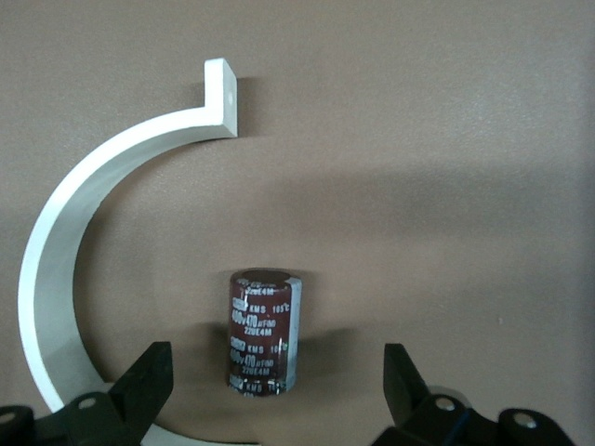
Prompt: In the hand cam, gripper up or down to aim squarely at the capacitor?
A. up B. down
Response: A

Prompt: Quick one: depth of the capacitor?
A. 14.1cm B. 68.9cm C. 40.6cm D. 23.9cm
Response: A

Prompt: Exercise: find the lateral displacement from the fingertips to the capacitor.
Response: 0.4cm to the left.

